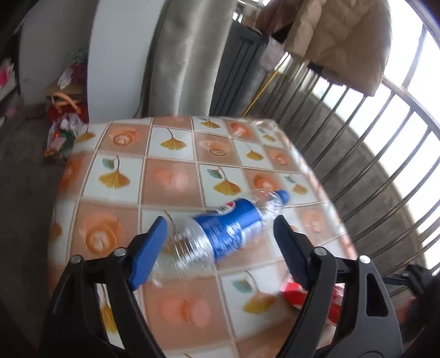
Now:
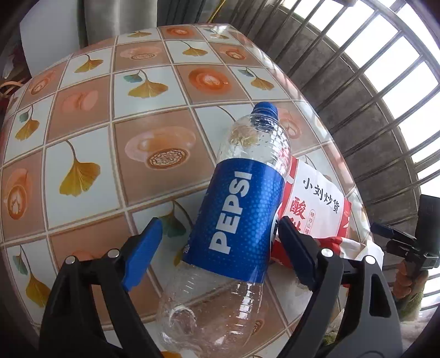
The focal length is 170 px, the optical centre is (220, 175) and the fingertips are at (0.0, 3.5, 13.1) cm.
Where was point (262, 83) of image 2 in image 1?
[300, 188]
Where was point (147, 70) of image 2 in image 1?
[224, 169]
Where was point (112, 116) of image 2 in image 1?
[204, 204]
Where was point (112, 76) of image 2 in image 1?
[197, 166]
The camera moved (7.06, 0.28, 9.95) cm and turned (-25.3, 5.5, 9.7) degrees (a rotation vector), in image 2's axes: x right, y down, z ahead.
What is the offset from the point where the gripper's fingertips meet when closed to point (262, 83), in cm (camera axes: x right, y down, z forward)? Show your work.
Match in image 1: (300, 188)
Lens distortion: too large to triangulate
Depth ≈ 27.4 cm
Right of the camera ≈ 7.7 cm
Down from the camera ≈ -17.1 cm
Offset = (right, down, depth) - fingertips = (7.7, -17.1, 27.4) - (0.0, 3.5, 13.1) = (7.7, -20.6, 14.3) cm
Between the fingers? no
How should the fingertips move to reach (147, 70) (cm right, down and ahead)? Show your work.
Match in image 1: (224, 169)
Lens distortion: too large to triangulate
Depth ≈ 20.0 cm
Right of the camera ≈ -10.9 cm
Down from the camera ≈ -15.6 cm
Offset = (right, down, depth) - fingertips = (-10.9, -15.6, 20.0) - (0.0, 3.5, 13.1) = (-10.9, -19.1, 6.9) cm
Between the fingers? no
